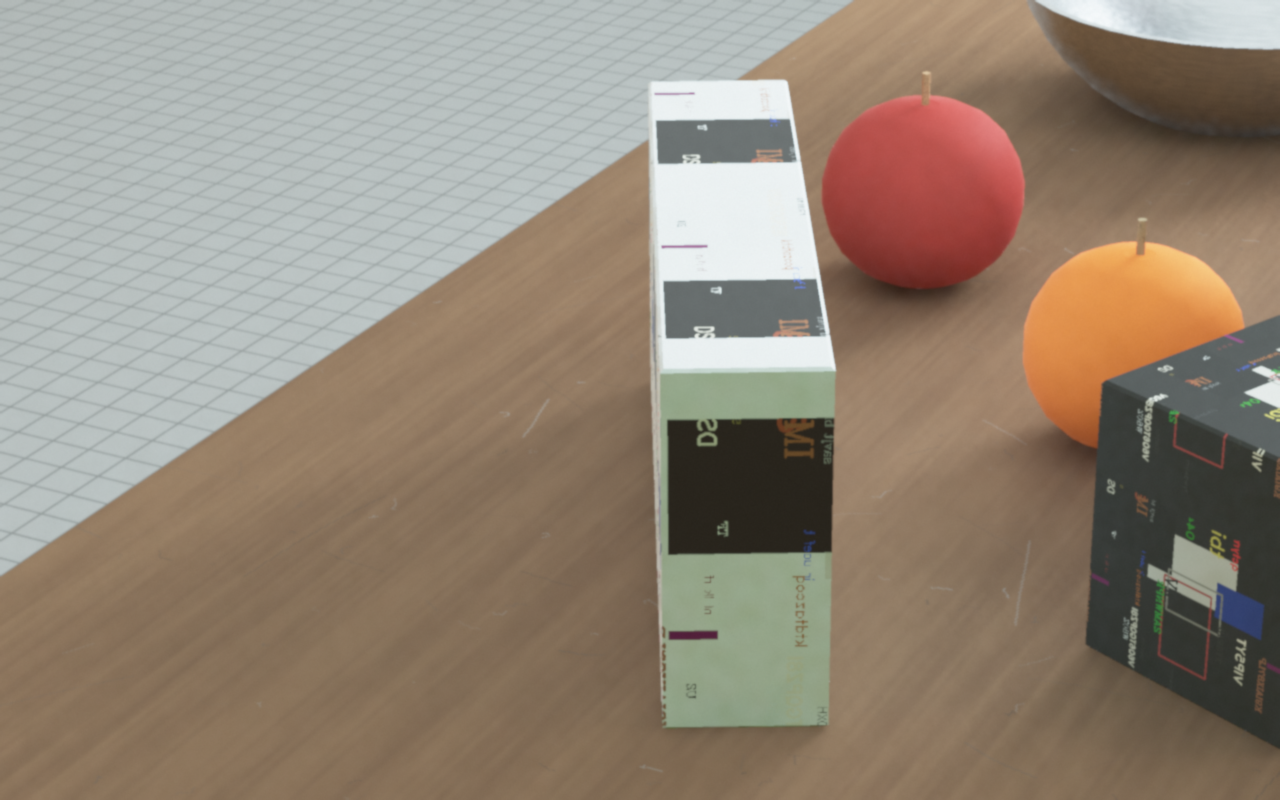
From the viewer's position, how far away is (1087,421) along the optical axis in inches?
32.24

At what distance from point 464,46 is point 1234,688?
2540 millimetres

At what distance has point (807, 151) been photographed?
1.062 m

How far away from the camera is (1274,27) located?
114.0 cm

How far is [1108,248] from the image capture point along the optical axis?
83.1 cm

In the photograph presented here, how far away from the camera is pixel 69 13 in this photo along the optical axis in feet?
10.827

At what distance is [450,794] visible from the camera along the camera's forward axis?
0.684 metres

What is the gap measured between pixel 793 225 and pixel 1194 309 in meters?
0.130

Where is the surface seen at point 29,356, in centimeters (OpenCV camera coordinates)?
(-50.2, -3.6, 246.6)

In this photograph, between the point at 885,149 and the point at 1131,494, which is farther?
the point at 885,149

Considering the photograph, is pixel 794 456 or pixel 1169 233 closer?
pixel 794 456

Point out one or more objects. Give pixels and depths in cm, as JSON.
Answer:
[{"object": "box", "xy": [738, 411], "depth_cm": 67.4}]

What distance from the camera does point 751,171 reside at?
0.781 meters

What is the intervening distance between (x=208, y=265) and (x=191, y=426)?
12.98 inches

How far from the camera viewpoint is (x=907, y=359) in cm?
90.0

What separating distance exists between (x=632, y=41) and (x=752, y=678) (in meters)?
2.530

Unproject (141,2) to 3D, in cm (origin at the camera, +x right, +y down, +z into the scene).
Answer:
(-55.4, -44.2, 333.4)
